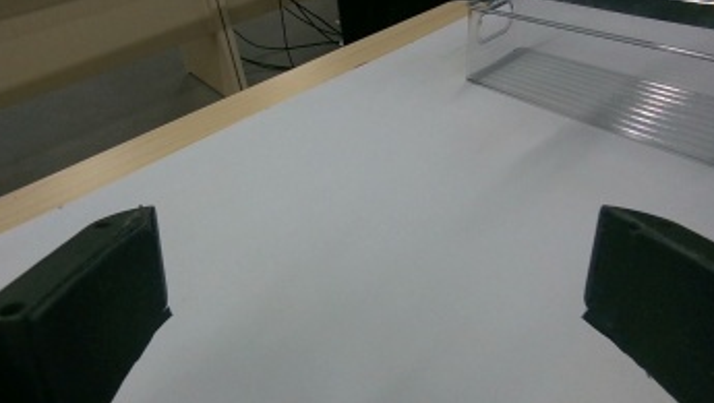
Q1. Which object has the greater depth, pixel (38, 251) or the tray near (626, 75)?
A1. My answer is the tray near (626, 75).

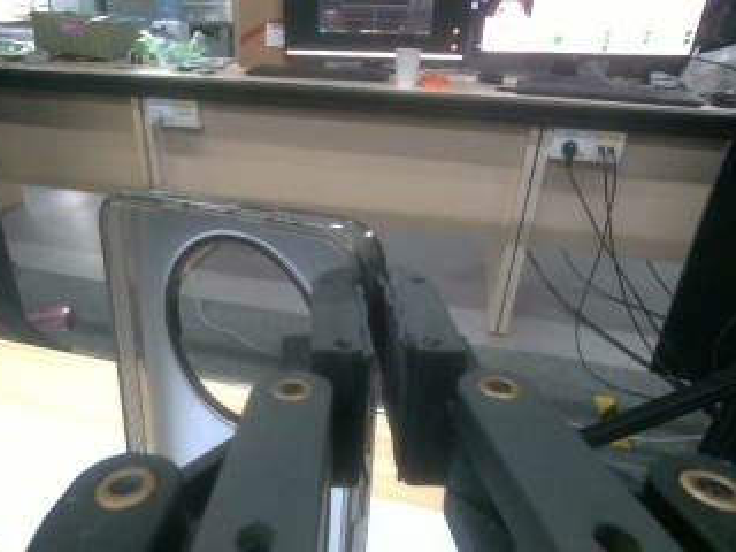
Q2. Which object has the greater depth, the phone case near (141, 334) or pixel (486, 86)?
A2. My answer is pixel (486, 86).

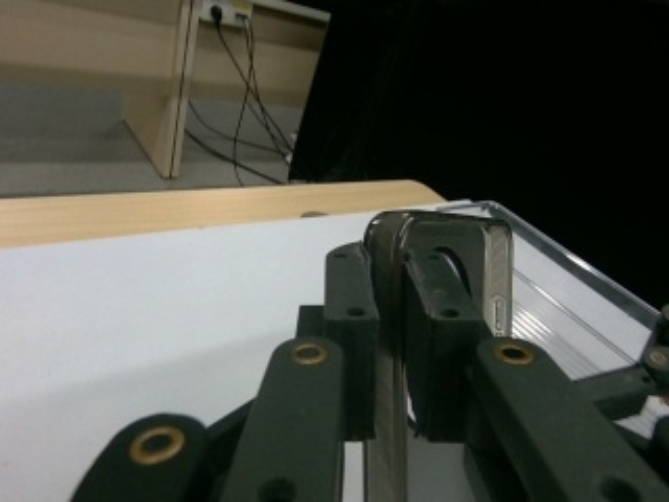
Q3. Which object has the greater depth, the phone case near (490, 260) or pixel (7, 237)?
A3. My answer is pixel (7, 237).

